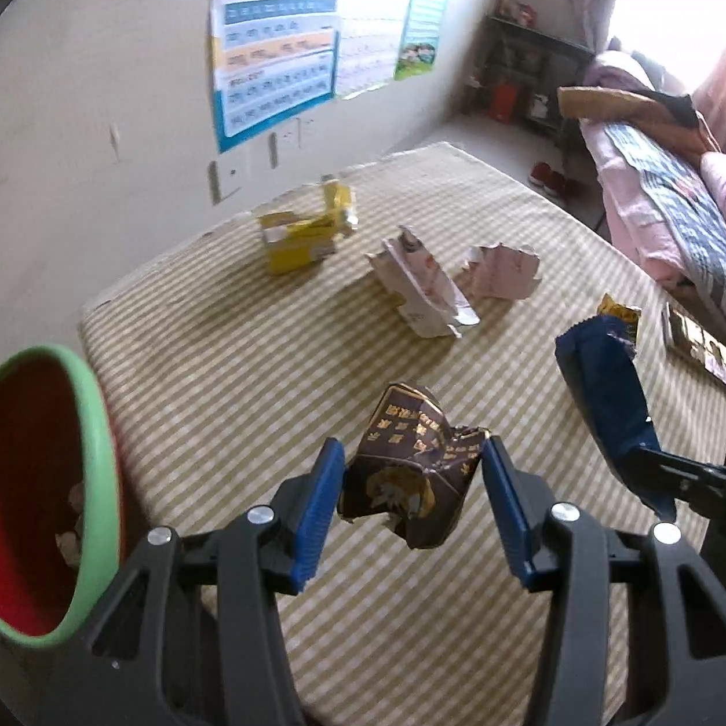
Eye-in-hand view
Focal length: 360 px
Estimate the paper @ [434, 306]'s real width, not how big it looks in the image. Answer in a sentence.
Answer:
The width across the paper @ [434, 306] works out to 0.044 metres.
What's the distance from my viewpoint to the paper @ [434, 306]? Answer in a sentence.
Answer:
The picture puts the paper @ [434, 306] at a depth of 0.244 metres.
